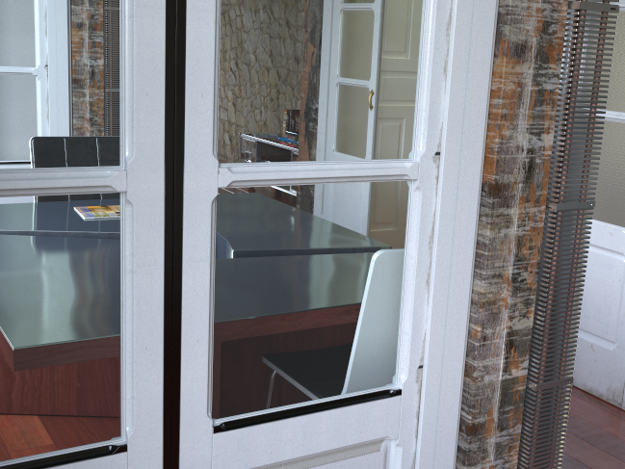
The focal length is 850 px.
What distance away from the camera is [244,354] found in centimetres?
150

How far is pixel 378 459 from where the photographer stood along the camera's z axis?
1702 millimetres

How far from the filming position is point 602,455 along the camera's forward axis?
3.00m

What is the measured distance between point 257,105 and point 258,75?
0.16 feet

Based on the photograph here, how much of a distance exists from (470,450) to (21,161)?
1.07 metres

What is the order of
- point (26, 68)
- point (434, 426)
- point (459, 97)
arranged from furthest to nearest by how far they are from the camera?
point (434, 426) > point (459, 97) > point (26, 68)

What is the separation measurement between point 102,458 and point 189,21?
0.71 meters

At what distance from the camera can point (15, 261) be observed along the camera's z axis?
1.27 metres

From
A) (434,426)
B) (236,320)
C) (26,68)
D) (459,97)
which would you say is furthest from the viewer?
(434,426)

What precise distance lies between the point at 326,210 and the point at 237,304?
230 mm

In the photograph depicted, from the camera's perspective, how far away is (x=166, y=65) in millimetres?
1303

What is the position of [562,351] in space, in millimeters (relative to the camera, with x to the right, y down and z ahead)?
(542, 254, 1818)

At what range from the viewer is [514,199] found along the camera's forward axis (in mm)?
1685

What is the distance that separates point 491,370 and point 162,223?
31.0 inches

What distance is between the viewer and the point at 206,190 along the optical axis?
4.53 ft

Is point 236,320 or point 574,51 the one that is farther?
point 574,51

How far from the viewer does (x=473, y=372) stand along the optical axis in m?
1.74

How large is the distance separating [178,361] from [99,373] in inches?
5.0

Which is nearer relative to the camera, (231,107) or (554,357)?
(231,107)

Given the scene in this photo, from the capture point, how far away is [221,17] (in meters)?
1.35

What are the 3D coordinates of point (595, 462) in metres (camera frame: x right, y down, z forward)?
(1.00, 0.81, 2.95)

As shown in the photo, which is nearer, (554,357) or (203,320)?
(203,320)

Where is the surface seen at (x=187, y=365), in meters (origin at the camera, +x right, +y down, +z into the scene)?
(-0.21, 0.22, 1.43)
